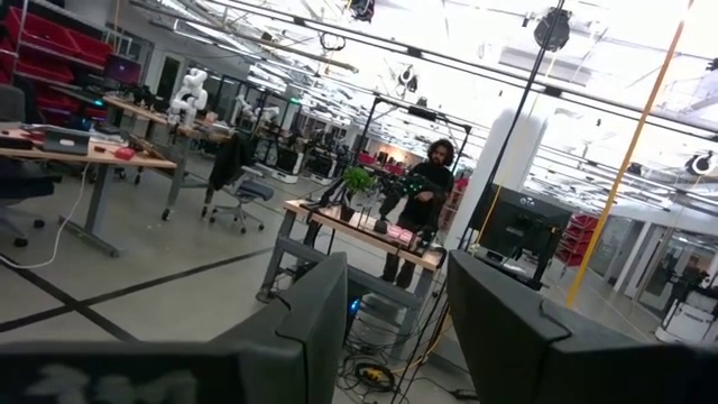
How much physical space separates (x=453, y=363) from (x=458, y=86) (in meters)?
3.64

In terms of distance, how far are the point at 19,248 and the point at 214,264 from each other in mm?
1276

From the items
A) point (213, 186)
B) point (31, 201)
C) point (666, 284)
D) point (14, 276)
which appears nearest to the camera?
point (14, 276)

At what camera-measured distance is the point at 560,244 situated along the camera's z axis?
2.50 metres

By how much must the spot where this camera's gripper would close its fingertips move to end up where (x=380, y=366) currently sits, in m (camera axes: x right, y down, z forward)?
(0.132, 1.121, 2.422)

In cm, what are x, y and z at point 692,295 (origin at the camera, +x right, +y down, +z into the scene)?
(449.4, 124.9, 486.7)

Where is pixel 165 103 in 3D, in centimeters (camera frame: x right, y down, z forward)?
(-220.4, -112.5, 407.7)

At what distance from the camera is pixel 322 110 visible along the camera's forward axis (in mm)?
5589

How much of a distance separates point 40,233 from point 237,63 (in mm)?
3798

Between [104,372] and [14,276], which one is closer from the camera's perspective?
[104,372]

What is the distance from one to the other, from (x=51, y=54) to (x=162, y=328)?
151.17 inches

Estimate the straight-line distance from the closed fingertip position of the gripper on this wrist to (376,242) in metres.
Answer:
2.46

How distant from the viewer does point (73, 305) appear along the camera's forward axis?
81.07 inches

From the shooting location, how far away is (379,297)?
9.388 feet

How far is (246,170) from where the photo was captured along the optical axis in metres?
4.18

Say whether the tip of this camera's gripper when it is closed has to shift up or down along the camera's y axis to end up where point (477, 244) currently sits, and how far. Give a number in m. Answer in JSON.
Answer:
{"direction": "down", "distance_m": 0.284}

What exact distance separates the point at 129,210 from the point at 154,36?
312.6 cm

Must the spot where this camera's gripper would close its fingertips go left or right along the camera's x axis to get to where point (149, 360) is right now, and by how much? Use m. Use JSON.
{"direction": "left", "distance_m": 0.031}

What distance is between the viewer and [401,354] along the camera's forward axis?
9.024 feet

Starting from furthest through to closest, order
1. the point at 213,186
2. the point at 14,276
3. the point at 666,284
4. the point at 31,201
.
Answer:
the point at 666,284
the point at 213,186
the point at 31,201
the point at 14,276

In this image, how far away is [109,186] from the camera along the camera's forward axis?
2805mm

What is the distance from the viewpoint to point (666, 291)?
16.652 feet

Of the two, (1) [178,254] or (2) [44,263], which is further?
(1) [178,254]

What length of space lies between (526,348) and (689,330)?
6712 mm

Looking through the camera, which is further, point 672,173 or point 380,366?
point 672,173

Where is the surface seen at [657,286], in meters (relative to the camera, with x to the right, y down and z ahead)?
(4.234, 1.186, 5.115)

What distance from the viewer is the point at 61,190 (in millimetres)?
3460
